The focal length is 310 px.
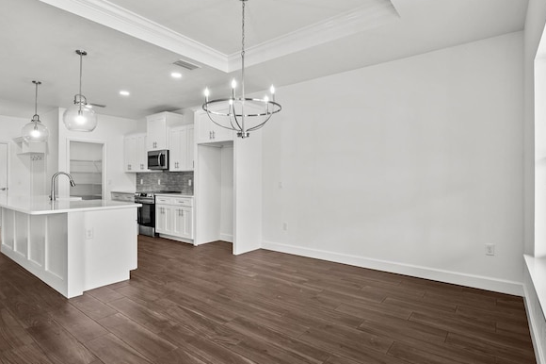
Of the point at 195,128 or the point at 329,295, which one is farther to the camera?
the point at 195,128

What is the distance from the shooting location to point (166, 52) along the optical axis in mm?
3744

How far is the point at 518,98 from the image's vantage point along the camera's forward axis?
3073mm

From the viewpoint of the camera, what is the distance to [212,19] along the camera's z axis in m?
3.29

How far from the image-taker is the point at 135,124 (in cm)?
805

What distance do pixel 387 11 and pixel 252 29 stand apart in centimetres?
144

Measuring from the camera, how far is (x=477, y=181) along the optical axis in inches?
130

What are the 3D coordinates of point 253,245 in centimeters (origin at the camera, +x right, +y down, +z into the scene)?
(-32, 107, 515)

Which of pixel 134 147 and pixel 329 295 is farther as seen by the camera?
pixel 134 147

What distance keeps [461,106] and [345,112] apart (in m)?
1.43

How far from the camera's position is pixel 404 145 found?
381 centimetres

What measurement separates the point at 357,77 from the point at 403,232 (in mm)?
2149

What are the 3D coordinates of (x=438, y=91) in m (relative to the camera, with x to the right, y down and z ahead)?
(1.93, -1.06, 3.56)

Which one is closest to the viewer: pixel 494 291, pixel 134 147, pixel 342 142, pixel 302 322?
pixel 302 322

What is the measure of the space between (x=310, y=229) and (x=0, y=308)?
360 cm

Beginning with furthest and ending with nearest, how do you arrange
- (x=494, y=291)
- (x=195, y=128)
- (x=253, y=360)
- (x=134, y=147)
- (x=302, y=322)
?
(x=134, y=147)
(x=195, y=128)
(x=494, y=291)
(x=302, y=322)
(x=253, y=360)

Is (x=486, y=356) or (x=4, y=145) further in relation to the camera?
(x=4, y=145)

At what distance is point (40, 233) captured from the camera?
369cm

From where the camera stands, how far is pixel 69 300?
10.1 feet

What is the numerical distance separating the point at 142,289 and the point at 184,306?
2.47ft

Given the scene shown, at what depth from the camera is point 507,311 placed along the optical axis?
271 cm

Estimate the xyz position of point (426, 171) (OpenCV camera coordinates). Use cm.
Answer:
(184, -13, 363)

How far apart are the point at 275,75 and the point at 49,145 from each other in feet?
18.9
